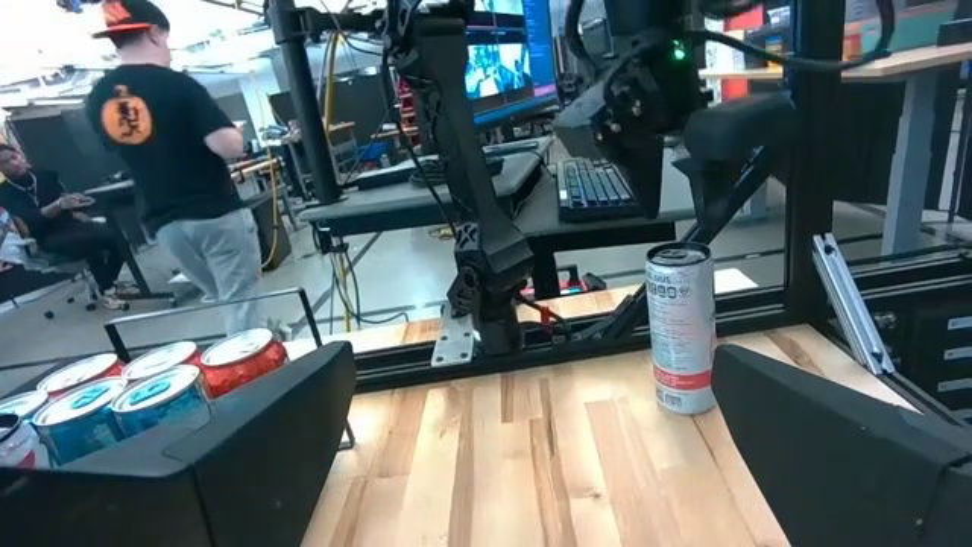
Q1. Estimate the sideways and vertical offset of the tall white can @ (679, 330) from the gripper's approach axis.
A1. Right by 15.5 centimeters and down by 13.5 centimeters

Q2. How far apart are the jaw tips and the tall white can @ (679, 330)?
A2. Roughly 35.9 centimeters

